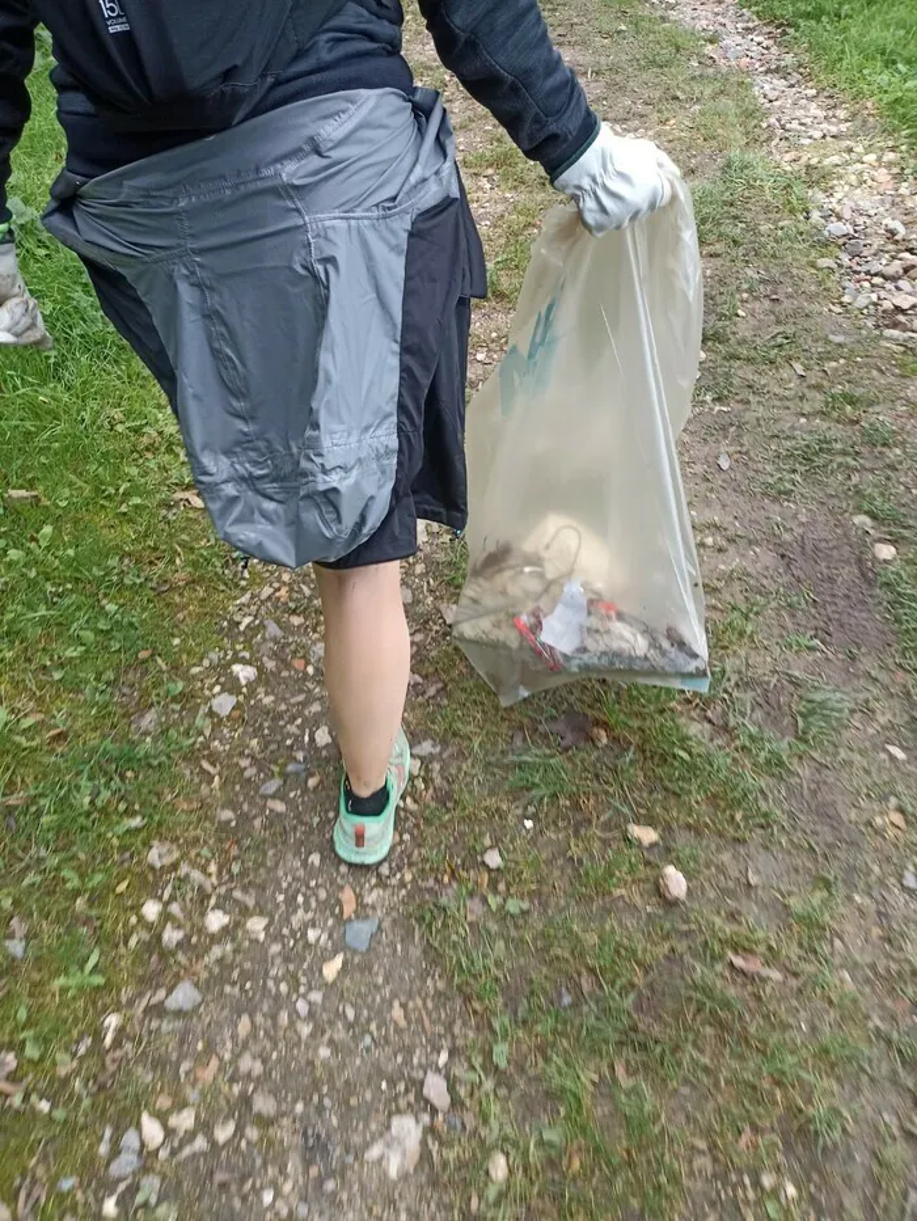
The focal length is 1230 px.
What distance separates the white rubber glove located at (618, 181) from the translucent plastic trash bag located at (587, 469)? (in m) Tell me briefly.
Roughly 0.40m.
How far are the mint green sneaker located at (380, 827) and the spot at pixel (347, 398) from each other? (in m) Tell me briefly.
I get 0.64m.
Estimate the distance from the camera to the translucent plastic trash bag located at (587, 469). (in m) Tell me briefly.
Somewhere near 1.60m.
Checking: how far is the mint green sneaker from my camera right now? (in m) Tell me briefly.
Estimated at 1.56m.
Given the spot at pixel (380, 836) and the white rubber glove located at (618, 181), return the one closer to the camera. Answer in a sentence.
The nearer one is the white rubber glove located at (618, 181).
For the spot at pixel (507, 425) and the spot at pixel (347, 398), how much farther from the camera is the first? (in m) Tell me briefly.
Roughly 0.49m.
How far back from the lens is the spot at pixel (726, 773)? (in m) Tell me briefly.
The depth is 1.63m.
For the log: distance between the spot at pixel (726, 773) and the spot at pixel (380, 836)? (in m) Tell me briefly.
Looks like 0.47m.
